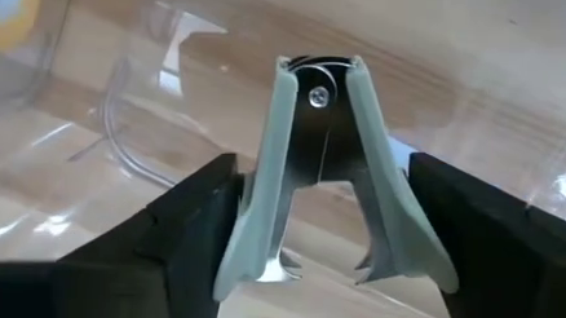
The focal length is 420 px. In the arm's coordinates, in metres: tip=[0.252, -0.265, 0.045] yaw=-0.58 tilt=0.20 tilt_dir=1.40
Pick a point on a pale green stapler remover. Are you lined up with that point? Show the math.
Pale green stapler remover: at (319, 175)
Going straight down, the gripper lands at: (328, 171)
Offset right in the picture ≈ -0.002 m
Offset up in the picture ≈ 0.002 m
Picture right, in the arm's axes = (cos(yaw), sin(yaw)) = (cos(-0.58), sin(-0.58)) = (0.836, -0.548)
Picture up, in the arm's axes = (-sin(yaw), cos(yaw)) = (0.548, 0.836)
Move = offset right × picture right + offset up × picture up = -0.002 × (0.836, -0.548) + 0.002 × (0.548, 0.836) = (-0.001, 0.003) m
Target = tip + move = (0.252, -0.265) + (-0.001, 0.003) = (0.251, -0.262) m
Length of the move = √((-0.001)² + 0.003²) = 0.003 m
Lined up (within 0.02 m)? 0.003 < 0.02, so yes
